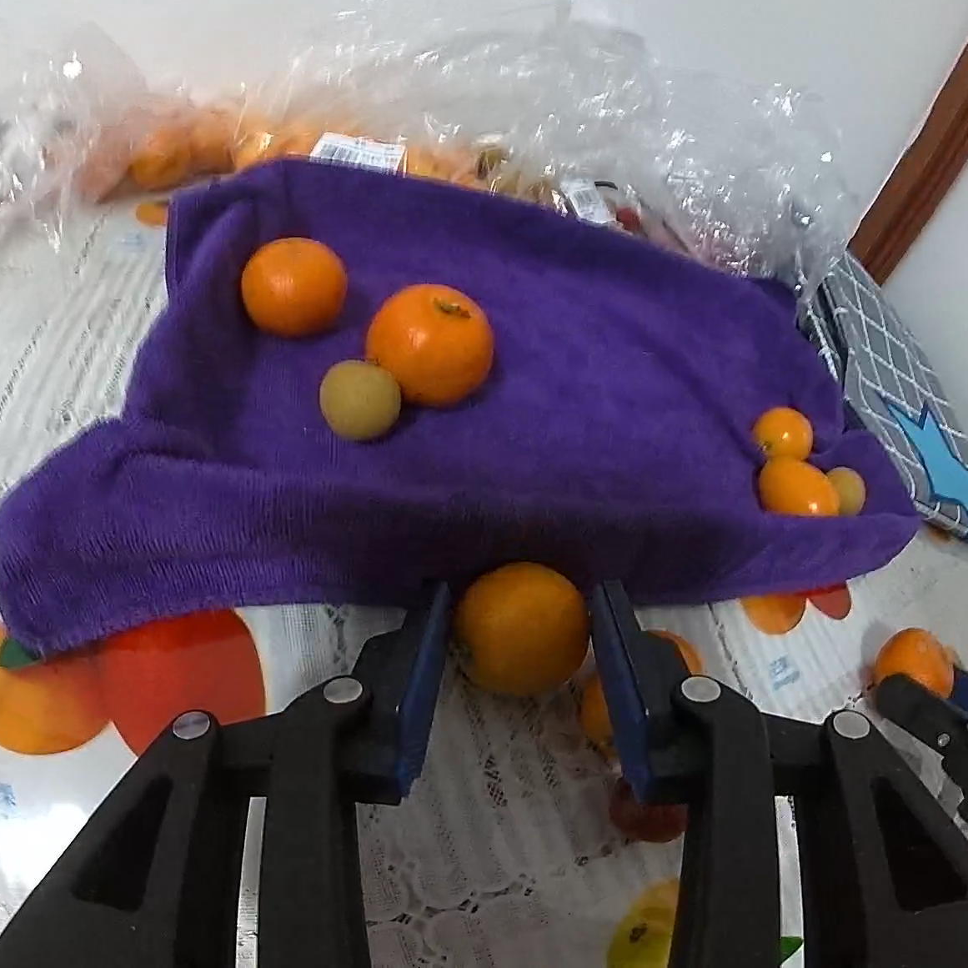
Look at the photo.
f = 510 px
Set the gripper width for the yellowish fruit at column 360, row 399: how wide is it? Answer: approx. 0.025 m
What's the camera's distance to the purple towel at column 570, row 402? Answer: approx. 0.206 m
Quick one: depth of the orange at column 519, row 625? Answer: approx. 0.108 m
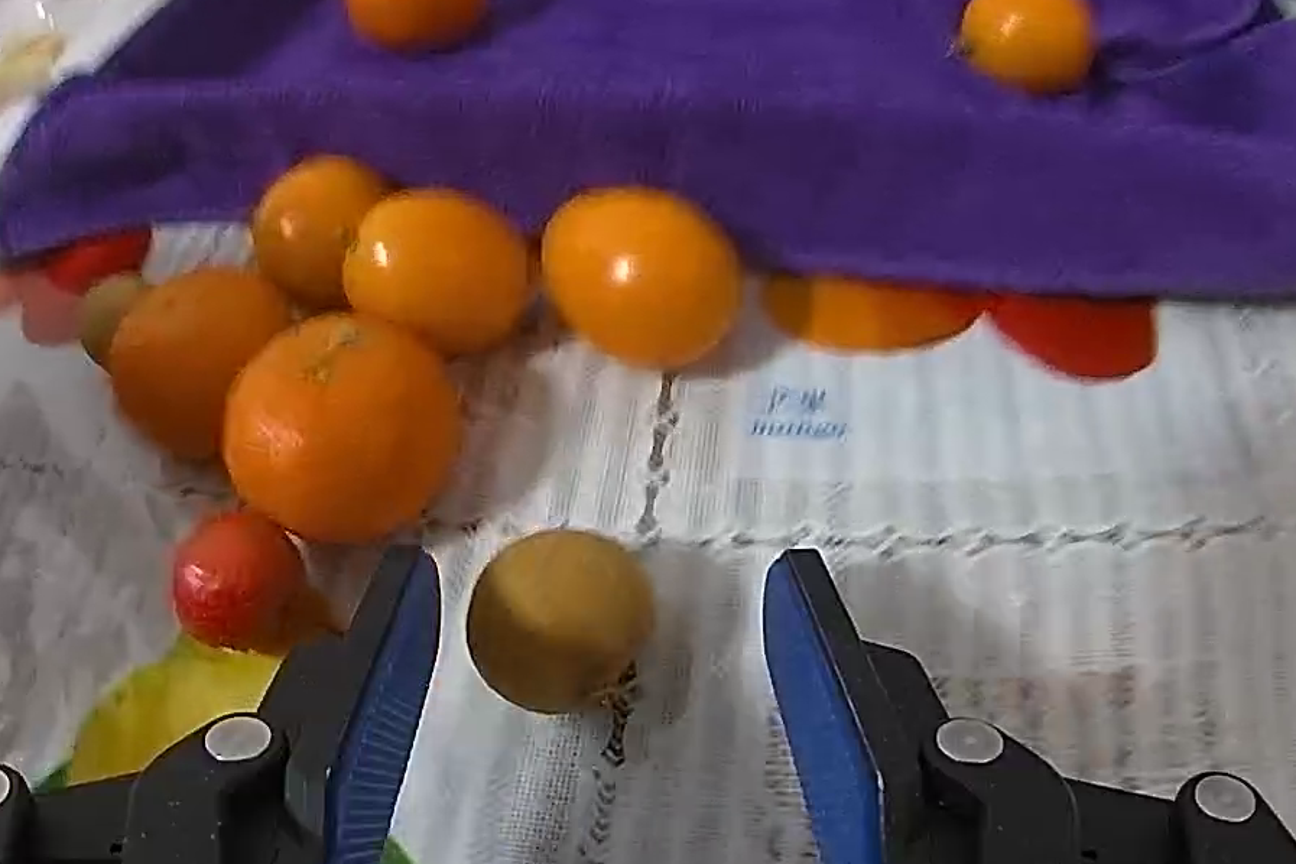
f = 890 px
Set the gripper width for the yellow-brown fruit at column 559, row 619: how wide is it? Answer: approx. 0.024 m
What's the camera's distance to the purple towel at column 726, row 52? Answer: approx. 0.226 m
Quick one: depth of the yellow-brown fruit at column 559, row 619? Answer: approx. 0.110 m
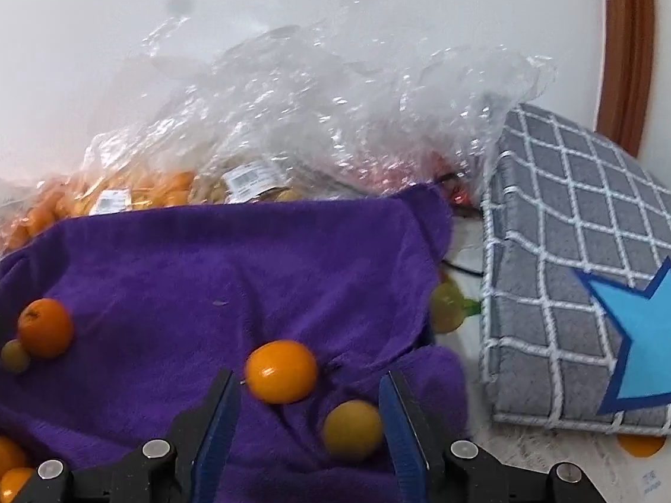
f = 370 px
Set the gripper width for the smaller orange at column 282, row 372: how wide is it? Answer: approx. 0.035 m
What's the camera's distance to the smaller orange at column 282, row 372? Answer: approx. 0.163 m
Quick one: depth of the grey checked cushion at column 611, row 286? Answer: approx. 0.185 m
